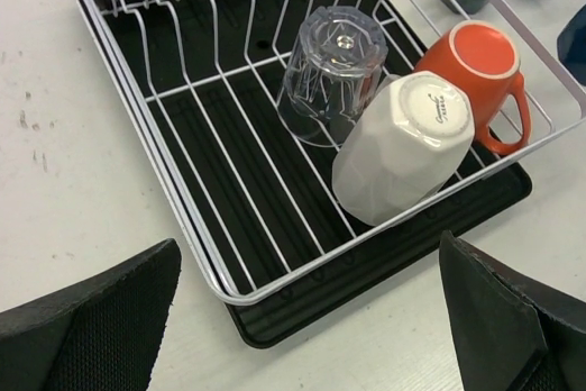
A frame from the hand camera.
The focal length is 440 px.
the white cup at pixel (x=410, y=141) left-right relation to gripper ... right
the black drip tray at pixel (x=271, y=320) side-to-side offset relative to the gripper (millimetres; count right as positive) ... -40
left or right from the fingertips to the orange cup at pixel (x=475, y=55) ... right
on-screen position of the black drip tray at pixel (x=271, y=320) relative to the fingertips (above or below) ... below
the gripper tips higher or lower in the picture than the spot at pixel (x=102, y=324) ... higher
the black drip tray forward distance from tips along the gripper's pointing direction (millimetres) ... 72
